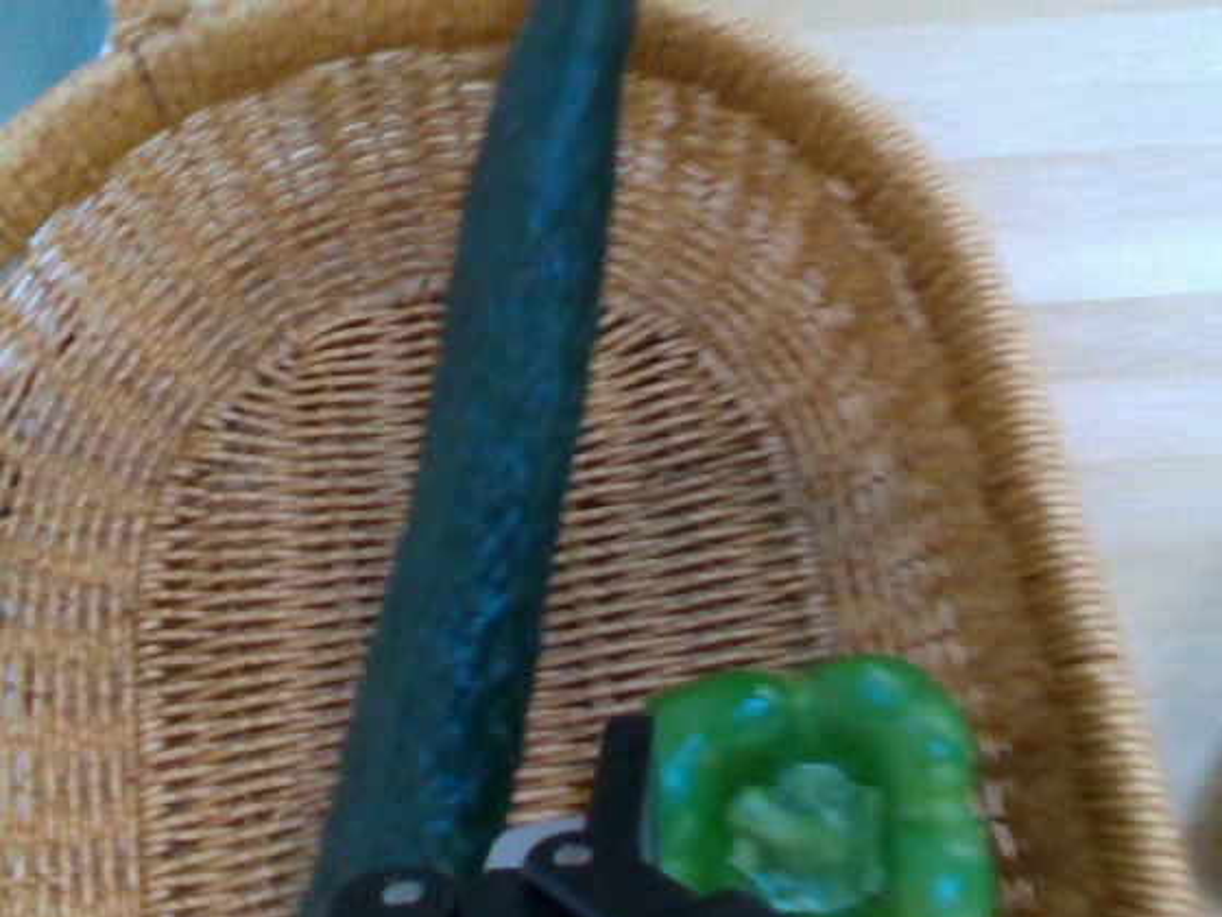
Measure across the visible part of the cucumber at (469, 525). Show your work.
Real size ~ 3.2 cm
Opposite edges: (411, 512), (554, 545)
Apparent size = sqrt((554 - 411)**2 + (545 - 512)**2) = 147 px
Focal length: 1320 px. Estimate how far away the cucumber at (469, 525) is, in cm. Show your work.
Depth = focal length * real size / apparent size = 1320 * 3.2 / 147 = 28.7 cm
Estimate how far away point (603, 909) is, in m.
0.12
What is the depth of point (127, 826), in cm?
32.1
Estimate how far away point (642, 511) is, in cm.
34.5
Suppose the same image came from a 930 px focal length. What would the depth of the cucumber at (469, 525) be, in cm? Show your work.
Depth = focal length * real size / apparent size = 930 * 3.2 / 147 = 20.2 cm
